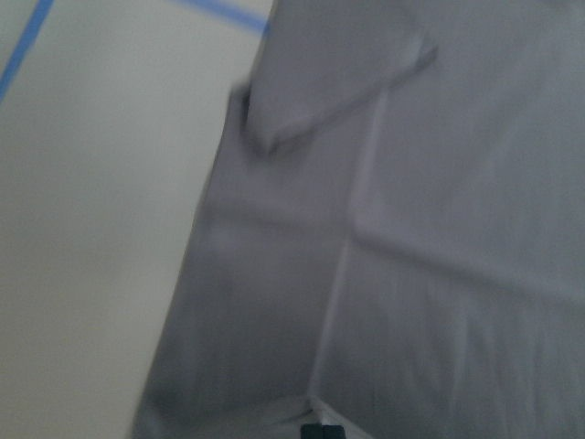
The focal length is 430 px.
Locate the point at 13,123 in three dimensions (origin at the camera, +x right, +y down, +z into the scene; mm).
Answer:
(-189, -67, 285)

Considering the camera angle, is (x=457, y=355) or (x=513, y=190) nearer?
(x=457, y=355)

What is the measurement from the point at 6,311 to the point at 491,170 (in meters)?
0.363

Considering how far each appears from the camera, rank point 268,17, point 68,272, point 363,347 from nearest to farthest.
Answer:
point 68,272, point 363,347, point 268,17

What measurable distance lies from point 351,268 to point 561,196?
0.191 meters

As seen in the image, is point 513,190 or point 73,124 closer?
point 73,124

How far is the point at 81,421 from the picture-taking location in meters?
0.270

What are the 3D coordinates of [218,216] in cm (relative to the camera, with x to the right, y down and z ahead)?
(-5.3, -0.4, 30.2)

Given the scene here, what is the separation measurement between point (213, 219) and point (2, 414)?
179mm

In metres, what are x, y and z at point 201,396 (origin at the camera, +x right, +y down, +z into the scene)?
(-0.061, 0.117, 0.285)

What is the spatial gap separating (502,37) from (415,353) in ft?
0.903

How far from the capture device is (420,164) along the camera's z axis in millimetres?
334

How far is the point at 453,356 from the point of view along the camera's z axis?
31.5cm

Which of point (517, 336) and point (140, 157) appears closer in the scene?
point (140, 157)

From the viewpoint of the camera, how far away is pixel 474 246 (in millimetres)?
325

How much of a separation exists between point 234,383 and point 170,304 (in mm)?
69

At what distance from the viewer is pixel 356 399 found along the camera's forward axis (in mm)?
301

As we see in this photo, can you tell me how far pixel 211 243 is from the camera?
0.299 meters

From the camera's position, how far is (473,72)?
35.4cm

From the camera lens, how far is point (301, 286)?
305mm

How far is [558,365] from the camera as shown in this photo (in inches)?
12.89

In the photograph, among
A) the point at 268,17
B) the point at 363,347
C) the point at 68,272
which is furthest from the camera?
the point at 268,17

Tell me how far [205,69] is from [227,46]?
0.084 feet
